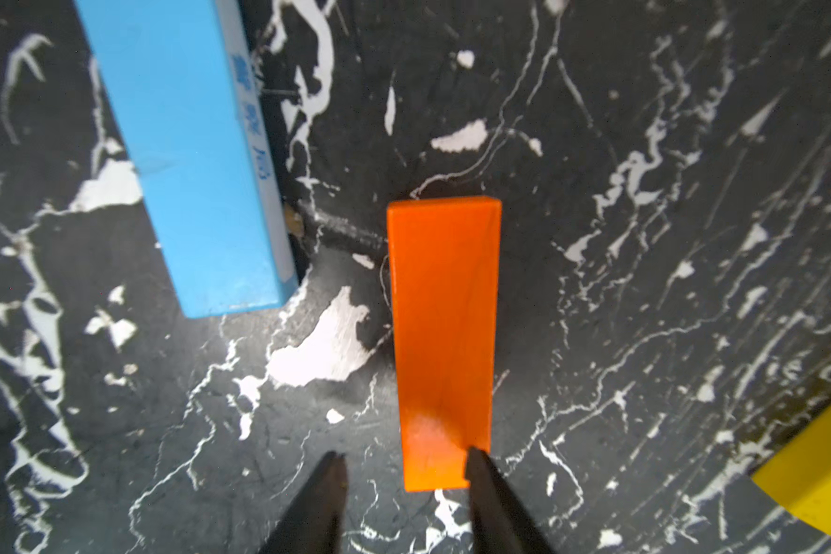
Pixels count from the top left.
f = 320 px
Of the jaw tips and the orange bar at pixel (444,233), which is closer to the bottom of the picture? The jaw tips.
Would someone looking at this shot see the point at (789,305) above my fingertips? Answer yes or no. Yes.
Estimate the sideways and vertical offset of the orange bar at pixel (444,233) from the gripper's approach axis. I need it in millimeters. 8 millimeters right, 63 millimeters up.
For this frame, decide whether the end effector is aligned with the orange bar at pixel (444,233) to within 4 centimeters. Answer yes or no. no
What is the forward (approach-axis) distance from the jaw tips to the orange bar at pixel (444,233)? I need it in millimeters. Approx. 14 millimeters.
